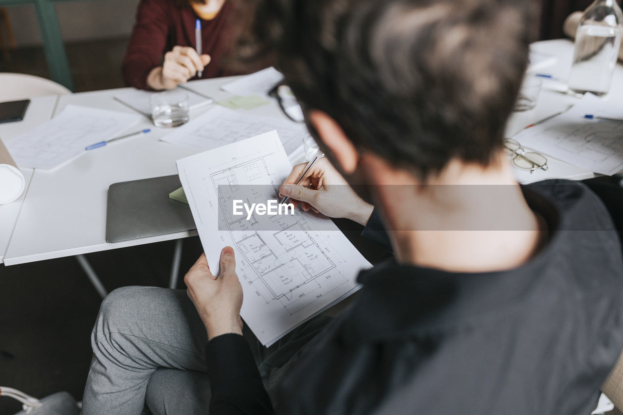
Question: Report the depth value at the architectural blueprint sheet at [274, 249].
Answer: The architectural blueprint sheet at [274, 249] sits about 3.2 feet away.

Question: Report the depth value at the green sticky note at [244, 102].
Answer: The green sticky note at [244, 102] sits about 4.6 feet away.

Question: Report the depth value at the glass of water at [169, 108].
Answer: The glass of water at [169, 108] sits about 4.4 feet away.

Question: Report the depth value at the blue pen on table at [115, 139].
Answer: The blue pen on table at [115, 139] sits about 4.1 feet away.

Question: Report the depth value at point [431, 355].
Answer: Point [431, 355] sits about 2.1 feet away.

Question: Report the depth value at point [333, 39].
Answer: Point [333, 39] sits about 2.1 feet away.

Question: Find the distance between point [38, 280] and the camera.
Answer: Roughly 5.5 feet from the viewpoint.

